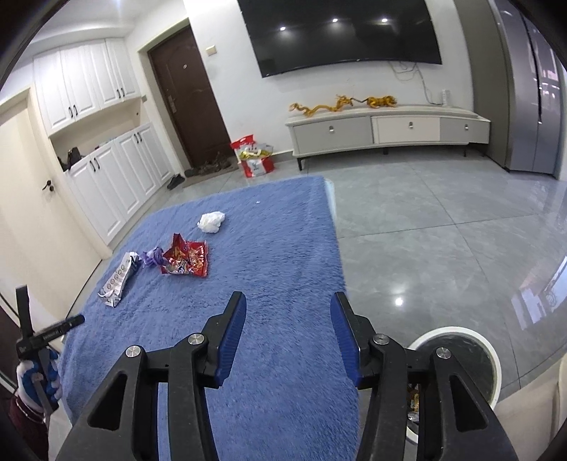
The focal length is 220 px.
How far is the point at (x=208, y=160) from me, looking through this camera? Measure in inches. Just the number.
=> 103.1
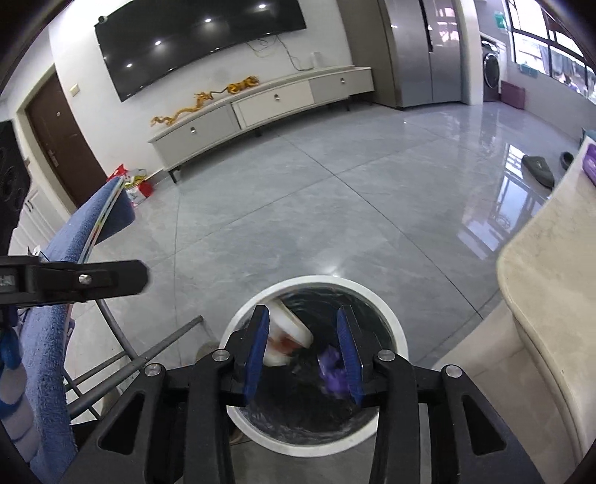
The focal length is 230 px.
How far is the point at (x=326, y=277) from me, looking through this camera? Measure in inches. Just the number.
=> 12.7
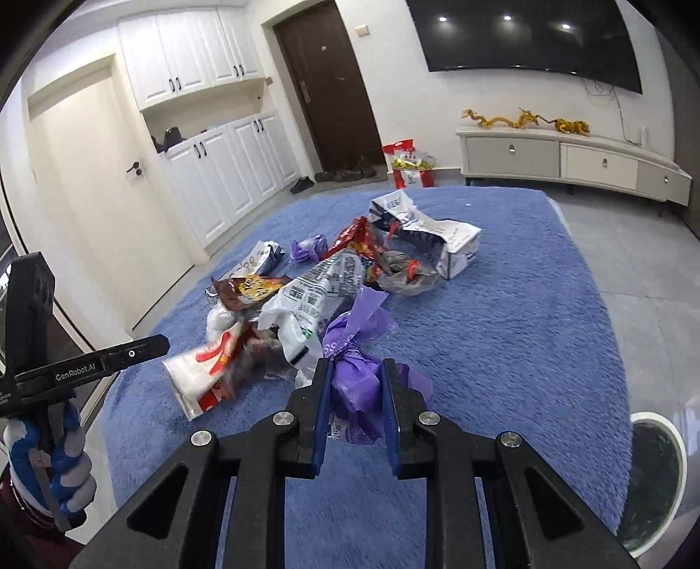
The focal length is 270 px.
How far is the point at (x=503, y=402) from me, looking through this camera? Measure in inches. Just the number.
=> 6.1
